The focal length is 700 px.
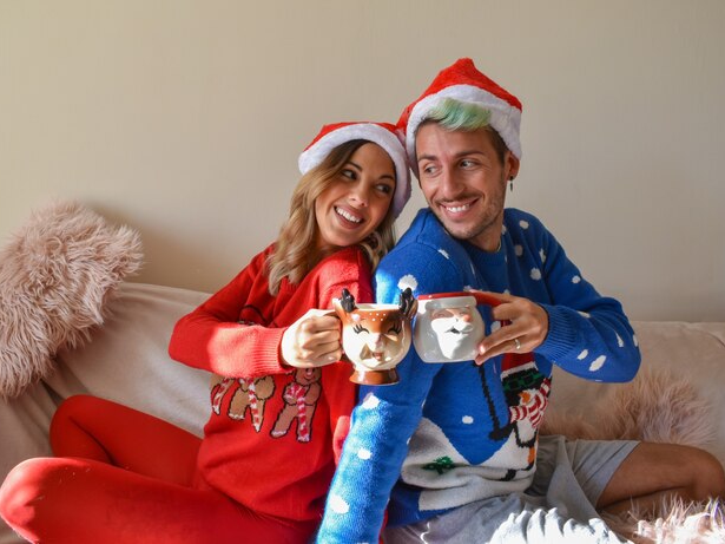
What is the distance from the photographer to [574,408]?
165cm

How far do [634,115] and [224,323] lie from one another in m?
1.26

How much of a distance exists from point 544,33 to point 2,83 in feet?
4.44

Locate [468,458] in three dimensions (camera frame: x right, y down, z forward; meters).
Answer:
(0.17, 0.30, 1.12)

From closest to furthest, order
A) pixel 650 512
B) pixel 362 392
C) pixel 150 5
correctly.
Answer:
1. pixel 362 392
2. pixel 650 512
3. pixel 150 5

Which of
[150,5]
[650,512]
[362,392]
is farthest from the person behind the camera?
[150,5]

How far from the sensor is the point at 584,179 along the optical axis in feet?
6.19

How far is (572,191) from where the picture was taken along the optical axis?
1.89 metres

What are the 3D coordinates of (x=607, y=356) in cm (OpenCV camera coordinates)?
(41, 14, 116)

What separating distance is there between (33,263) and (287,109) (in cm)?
70

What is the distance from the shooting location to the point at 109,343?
5.27 feet

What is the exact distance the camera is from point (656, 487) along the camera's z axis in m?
1.30

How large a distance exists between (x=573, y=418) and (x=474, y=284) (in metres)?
0.60

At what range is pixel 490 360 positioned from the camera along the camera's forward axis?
1.10 m

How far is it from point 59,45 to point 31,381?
81 cm

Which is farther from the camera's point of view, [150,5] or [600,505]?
[150,5]

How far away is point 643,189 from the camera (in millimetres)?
1911

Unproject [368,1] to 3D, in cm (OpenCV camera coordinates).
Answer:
(1, -67, 175)

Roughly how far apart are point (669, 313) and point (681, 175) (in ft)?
1.26

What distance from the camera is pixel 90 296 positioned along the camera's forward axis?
60.1 inches

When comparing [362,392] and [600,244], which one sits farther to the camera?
[600,244]

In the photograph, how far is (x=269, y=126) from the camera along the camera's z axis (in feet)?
5.83

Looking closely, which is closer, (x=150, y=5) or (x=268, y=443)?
(x=268, y=443)
